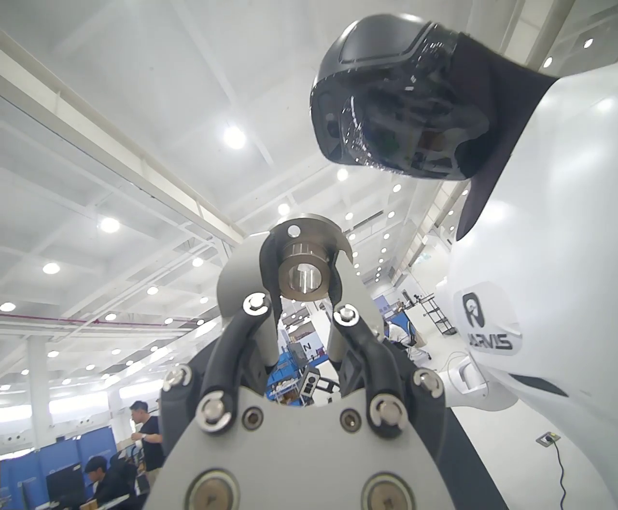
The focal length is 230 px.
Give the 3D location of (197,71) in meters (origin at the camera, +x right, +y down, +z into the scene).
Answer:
(-1.435, -2.572, 3.029)

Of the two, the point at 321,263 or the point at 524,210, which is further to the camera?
the point at 524,210

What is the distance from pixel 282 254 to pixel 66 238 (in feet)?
20.682

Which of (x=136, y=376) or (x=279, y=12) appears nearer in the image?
(x=279, y=12)

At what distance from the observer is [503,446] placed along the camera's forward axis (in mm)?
1582

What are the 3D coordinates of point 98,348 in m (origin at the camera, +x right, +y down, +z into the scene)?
(-7.011, 3.105, 7.577)

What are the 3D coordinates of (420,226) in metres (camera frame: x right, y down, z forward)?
(4.555, -1.212, 8.753)

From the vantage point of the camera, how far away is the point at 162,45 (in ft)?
8.642

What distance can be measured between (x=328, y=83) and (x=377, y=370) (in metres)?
0.289

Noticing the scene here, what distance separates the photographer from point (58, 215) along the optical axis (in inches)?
153.61

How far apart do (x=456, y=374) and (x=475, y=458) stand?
80.2cm

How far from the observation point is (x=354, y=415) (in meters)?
0.061

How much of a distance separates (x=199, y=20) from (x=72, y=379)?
10499mm

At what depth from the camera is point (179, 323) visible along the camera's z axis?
27.925 ft

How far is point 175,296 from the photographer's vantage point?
764.9 centimetres

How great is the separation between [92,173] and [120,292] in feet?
13.062

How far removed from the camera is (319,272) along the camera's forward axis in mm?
134

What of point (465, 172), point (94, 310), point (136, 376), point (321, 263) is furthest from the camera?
point (136, 376)

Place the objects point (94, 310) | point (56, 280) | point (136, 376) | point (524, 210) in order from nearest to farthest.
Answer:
point (524, 210) → point (56, 280) → point (94, 310) → point (136, 376)

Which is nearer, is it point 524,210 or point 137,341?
point 524,210

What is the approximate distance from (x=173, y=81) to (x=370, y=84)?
13.134ft

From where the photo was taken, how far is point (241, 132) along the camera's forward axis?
159.19 inches

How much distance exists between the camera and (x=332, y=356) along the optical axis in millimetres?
96
